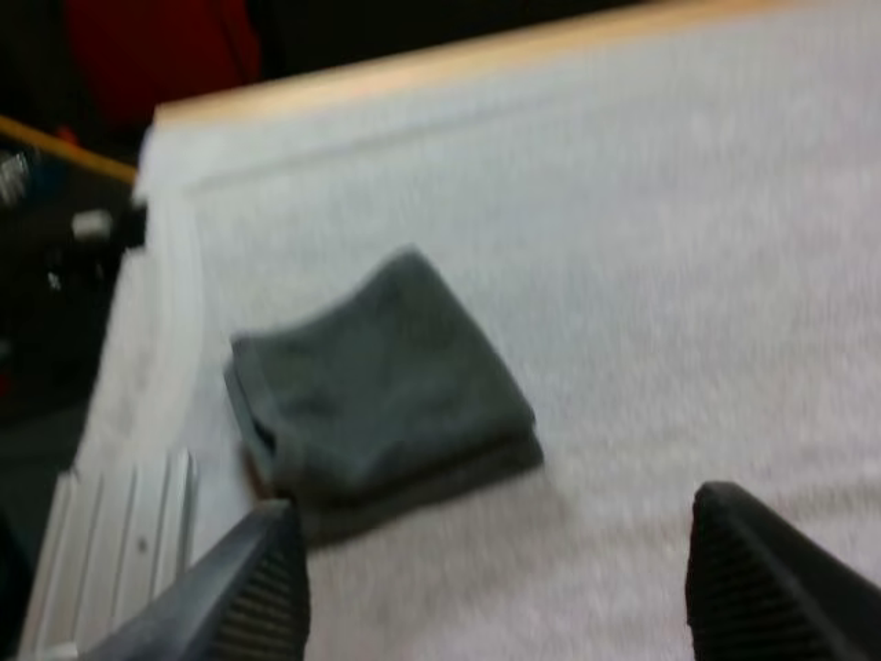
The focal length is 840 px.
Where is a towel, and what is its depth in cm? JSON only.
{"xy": [379, 393], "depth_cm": 47.7}
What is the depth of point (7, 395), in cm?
102.9
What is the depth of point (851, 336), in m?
0.493
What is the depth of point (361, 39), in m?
1.200
